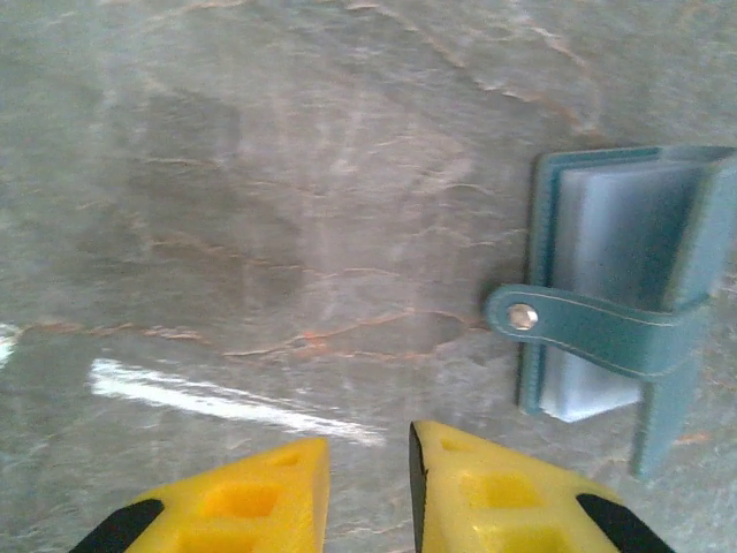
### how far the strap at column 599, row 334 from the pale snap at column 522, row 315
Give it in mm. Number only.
24

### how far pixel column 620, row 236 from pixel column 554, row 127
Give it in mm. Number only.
44

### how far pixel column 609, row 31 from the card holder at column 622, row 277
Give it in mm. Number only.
85

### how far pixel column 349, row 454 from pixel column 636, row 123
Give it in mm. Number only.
164

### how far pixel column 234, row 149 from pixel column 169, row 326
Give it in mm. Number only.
54

